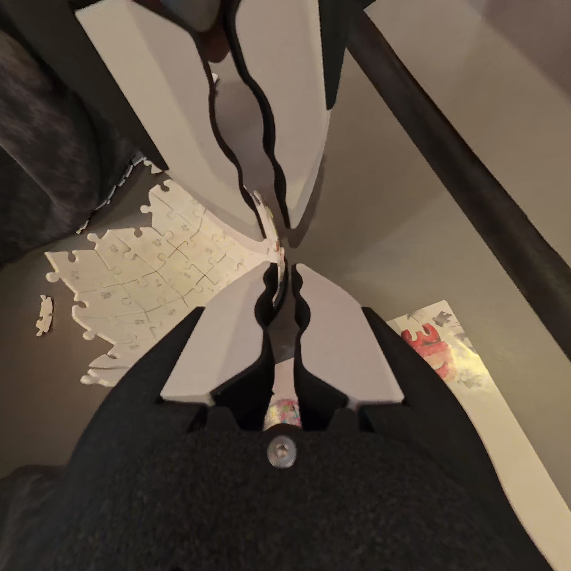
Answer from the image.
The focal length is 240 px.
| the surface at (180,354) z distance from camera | 0.074 m |
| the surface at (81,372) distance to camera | 0.242 m |
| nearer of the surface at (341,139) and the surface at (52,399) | the surface at (341,139) |
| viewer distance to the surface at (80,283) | 0.148 m |
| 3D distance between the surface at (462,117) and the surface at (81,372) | 0.385 m |
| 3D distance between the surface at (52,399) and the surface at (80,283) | 0.197 m |
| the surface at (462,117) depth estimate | 0.154 m |
